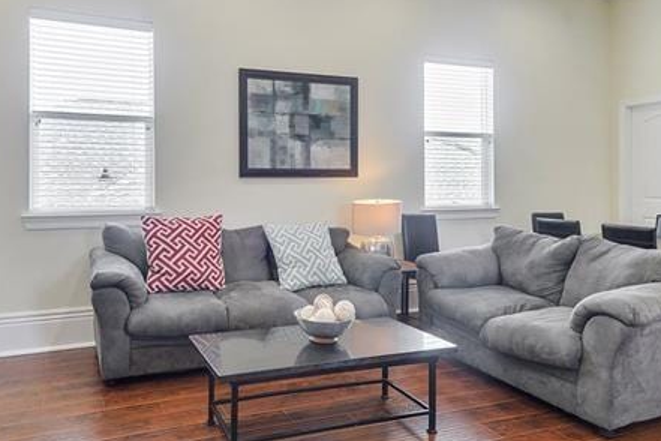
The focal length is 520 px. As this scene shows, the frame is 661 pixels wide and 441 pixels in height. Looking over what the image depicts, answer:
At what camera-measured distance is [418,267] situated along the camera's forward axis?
12.3 feet

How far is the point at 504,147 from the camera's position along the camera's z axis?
213 inches

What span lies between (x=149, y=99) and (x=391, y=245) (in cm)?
231

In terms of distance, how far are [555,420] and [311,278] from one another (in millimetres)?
1659

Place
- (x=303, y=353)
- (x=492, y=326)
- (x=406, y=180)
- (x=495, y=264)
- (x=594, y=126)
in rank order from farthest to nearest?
(x=594, y=126) > (x=406, y=180) > (x=495, y=264) > (x=492, y=326) > (x=303, y=353)

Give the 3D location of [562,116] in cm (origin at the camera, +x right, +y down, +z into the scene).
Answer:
(243, -111, 577)

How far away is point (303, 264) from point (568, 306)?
1.67 m

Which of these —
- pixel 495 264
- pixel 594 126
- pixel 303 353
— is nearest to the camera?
pixel 303 353

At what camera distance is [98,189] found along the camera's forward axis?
3649 mm

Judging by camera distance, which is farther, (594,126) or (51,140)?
(594,126)

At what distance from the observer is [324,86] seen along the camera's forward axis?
14.5 ft

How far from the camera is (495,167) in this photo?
5.38 meters

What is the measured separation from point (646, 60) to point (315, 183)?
12.8 ft

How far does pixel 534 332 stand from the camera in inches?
109

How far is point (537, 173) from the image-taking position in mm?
5630

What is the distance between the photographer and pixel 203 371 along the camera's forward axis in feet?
10.5

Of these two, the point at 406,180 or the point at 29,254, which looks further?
the point at 406,180

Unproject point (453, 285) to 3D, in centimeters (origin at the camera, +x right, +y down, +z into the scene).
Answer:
(82, 44, 368)

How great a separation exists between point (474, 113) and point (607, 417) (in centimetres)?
339

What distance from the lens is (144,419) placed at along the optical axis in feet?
8.39

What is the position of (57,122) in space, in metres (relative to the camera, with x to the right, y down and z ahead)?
(-1.95, -0.70, 3.50)

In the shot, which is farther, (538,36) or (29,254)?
(538,36)

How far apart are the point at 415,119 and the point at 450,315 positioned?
2.15 metres
